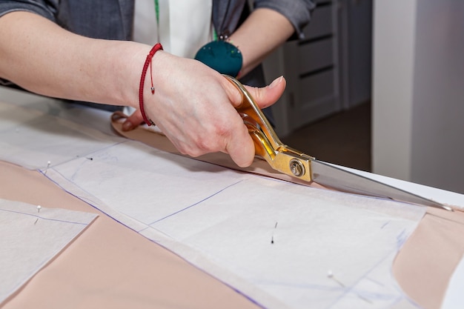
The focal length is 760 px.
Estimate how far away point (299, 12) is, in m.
0.86
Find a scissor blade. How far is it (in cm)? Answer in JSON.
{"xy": [364, 184], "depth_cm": 57.7}
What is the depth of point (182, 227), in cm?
56.3
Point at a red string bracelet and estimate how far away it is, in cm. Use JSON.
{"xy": [143, 81], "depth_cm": 63.6}
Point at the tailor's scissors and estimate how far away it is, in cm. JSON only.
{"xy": [309, 164], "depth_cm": 60.0}
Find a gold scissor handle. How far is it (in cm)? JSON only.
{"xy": [270, 139], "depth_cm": 63.3}
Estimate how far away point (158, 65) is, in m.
0.63
